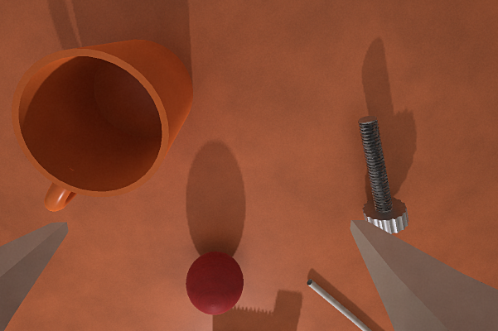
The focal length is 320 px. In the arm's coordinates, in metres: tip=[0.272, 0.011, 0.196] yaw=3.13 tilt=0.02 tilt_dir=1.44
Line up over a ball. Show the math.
Ball: at (215, 283)
Spot straight below the gripper: (224, 120)
Offset right in the picture ≈ -0.007 m
Offset up in the picture ≈ -0.105 m
Picture right, in the arm's axes = (cos(yaw), sin(yaw)) = (cos(3.13), sin(3.13)) = (-1.000, 0.012)
Picture up, in the arm's axes = (-sin(yaw), cos(yaw)) = (-0.012, -1.000)
Move = offset right × picture right + offset up × picture up = -0.007 × (-1.000, 0.012) + (-0.105) × (-0.012, -1.000) = (0.008, 0.105) m
Goal = tip + move = (0.272, 0.011) + (0.008, 0.105) = (0.280, 0.116) m
Length of the move = √(0.008² + 0.105²) = 0.105 m
Already lined up (within 0.02 m)? 0.105 ≥ 0.02, so no
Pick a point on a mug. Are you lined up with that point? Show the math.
Mug: at (100, 117)
Spot straight below the gripper: (224, 120)
Offset right in the picture ≈ -0.081 m
Offset up in the picture ≈ 0.006 m
Picture right, in the arm's axes = (cos(yaw), sin(yaw)) = (cos(3.13), sin(3.13)) = (-1.000, 0.012)
Picture up, in the arm's axes = (-sin(yaw), cos(yaw)) = (-0.012, -1.000)
Move = offset right × picture right + offset up × picture up = -0.081 × (-1.000, 0.012) + 0.006 × (-0.012, -1.000) = (0.081, -0.007) m
Goal = tip + move = (0.272, 0.011) + (0.081, -0.007) = (0.353, 0.004) m
Length of the move = √(0.081² + (-0.007)²) = 0.081 m
Lined up (within 0.02 m)? 0.081 ≥ 0.02, so no
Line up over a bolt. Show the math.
Bolt: at (383, 205)
Spot straight below the gripper: (224, 120)
Offset right in the picture ≈ 0.109 m
Offset up in the picture ≈ -0.057 m
Picture right, in the arm's axes = (cos(yaw), sin(yaw)) = (cos(3.13), sin(3.13)) = (-1.000, 0.012)
Picture up, in the arm's axes = (-sin(yaw), cos(yaw)) = (-0.012, -1.000)
Move = offset right × picture right + offset up × picture up = 0.109 × (-1.000, 0.012) + (-0.057) × (-0.012, -1.000) = (-0.108, 0.058) m
Goal = tip + move = (0.272, 0.011) + (-0.108, 0.058) = (0.164, 0.069) m
Length of the move = √((-0.108)² + 0.058²) = 0.123 m
Already lined up (within 0.02 m)? 0.123 ≥ 0.02, so no
